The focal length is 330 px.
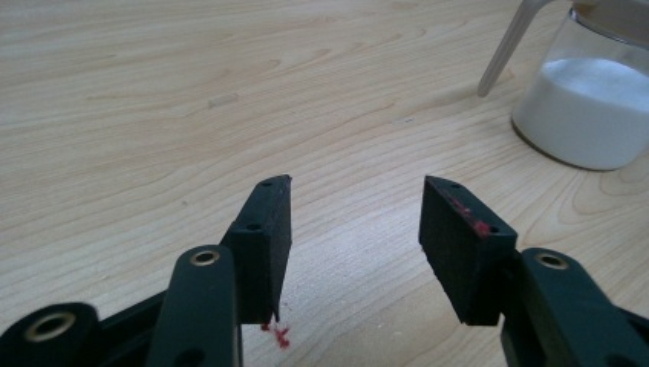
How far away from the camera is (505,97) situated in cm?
26.3

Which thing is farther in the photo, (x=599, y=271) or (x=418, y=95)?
(x=418, y=95)

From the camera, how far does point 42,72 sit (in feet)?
0.79

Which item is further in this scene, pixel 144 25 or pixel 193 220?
pixel 144 25

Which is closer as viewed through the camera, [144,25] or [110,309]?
[110,309]

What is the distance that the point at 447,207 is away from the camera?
85 millimetres

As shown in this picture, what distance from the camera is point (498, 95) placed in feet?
0.87

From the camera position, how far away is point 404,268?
0.502 ft

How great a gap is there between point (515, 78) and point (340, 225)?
8.90 inches

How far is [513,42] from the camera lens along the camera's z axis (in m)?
0.19

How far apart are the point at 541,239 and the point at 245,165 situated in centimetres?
16.3

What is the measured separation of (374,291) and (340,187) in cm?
6.2

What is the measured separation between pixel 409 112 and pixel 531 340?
0.20 m

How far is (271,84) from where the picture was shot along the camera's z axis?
0.824 ft

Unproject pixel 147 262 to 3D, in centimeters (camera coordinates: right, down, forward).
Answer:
(-7.8, 3.5, 14.6)

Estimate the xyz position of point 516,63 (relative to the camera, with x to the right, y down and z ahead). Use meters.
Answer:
(0.178, -0.112, 0.306)

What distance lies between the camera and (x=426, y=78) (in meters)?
0.27
